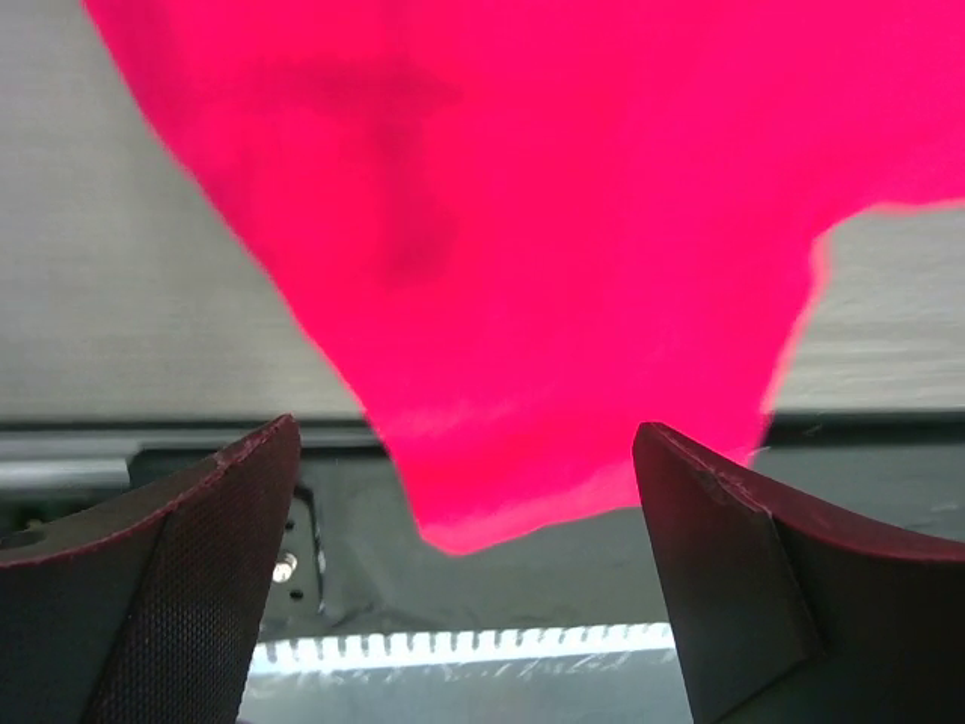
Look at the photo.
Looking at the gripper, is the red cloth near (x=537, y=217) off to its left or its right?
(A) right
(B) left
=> (A)
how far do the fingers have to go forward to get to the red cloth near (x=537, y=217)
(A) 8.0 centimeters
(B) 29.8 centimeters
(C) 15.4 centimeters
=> (A)
